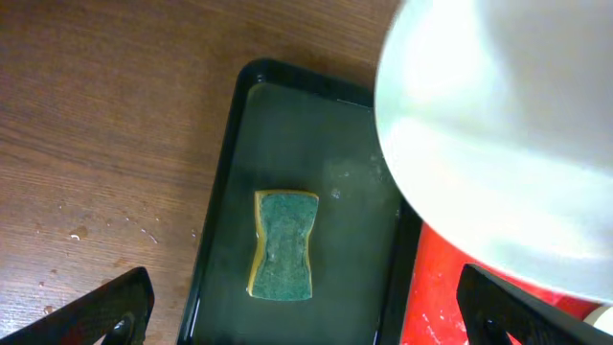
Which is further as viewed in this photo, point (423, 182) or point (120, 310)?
point (423, 182)

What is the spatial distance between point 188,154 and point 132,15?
137mm

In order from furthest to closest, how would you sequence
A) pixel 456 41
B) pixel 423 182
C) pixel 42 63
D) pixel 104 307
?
pixel 42 63
pixel 423 182
pixel 456 41
pixel 104 307

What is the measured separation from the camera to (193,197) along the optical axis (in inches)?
11.22

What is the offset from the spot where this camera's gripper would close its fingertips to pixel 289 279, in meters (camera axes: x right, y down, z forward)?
(-0.014, 0.059, 0.175)

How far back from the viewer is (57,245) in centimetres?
26.2

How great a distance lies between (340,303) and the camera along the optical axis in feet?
0.989

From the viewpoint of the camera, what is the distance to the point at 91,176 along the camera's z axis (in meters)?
0.269

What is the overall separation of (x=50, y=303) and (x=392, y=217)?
315 mm

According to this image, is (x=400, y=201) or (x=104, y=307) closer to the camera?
(x=104, y=307)

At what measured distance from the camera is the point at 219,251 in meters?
0.282

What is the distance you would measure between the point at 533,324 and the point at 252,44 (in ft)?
0.988

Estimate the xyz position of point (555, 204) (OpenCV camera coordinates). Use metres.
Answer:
(0.147, 0.019, 0.182)

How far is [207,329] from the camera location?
0.914 feet

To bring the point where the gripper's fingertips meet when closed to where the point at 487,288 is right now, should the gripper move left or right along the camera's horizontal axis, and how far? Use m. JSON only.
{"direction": "right", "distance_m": 0.048}

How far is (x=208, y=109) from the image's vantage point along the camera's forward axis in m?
0.291

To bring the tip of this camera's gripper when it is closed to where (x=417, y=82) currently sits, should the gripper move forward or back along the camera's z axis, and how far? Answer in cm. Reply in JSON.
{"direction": "forward", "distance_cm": 6.8}

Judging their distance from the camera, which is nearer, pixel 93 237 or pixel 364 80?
pixel 93 237

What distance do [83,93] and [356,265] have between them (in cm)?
29.6

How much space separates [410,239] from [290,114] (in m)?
0.165

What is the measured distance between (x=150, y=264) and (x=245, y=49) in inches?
8.59

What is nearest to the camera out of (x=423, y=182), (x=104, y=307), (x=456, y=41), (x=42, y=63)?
(x=104, y=307)

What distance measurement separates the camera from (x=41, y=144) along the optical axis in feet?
0.864

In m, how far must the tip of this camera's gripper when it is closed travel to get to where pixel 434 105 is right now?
0.126

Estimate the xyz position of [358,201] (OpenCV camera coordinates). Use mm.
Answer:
(51, 28, 309)

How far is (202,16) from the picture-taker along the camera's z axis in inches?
11.57

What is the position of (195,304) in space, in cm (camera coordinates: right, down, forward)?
(-9.9, 11.7, 27.5)
